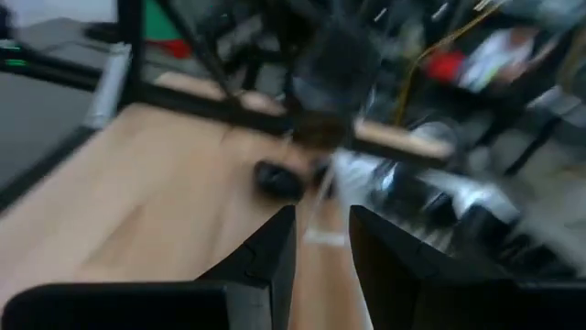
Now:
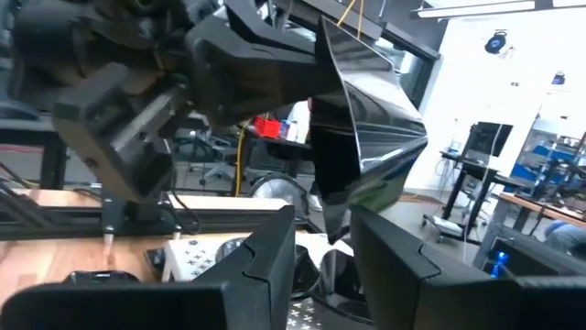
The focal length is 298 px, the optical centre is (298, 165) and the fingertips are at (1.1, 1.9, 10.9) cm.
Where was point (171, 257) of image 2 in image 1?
[333, 168]
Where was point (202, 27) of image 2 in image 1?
out of view
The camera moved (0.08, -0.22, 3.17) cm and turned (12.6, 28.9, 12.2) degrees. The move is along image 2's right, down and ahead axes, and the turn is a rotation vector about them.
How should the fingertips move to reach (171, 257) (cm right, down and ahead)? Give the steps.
Same point in image 1: (333, 168)
Lens distortion: small, but the point shifts too little to triangulate reliably
Estimated depth ≈ 27.9 cm
Right of the camera = (x - centre x) × depth / focal length = (171 - 298) × 27.9 / 298 = -11.9 cm
Down from the camera = (y - centre y) × depth / focal length = (257 - 165) × 27.9 / 298 = 8.6 cm
From the fingertips = (right, down, depth) - fingertips = (-11.9, 8.6, 27.9) - (1.1, 1.9, 10.9) = (-13.0, 6.7, 17.0) cm
Would closing now pinch that exact spot? no
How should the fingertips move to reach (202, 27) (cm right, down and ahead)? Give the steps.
Same point in image 1: out of view, so can't triangulate
Estimated depth ≈ 14.4 cm
Right of the camera = (x - centre x) × depth / focal length = (202 - 298) × 14.4 / 298 = -4.6 cm
Down from the camera = (y - centre y) × depth / focal length = (27 - 165) × 14.4 / 298 = -6.7 cm
From the fingertips = (right, down, depth) - fingertips = (-4.6, -6.7, 14.4) - (1.1, 1.9, 10.9) = (-5.7, -8.6, 3.5) cm
Would closing now pinch that exact spot? no
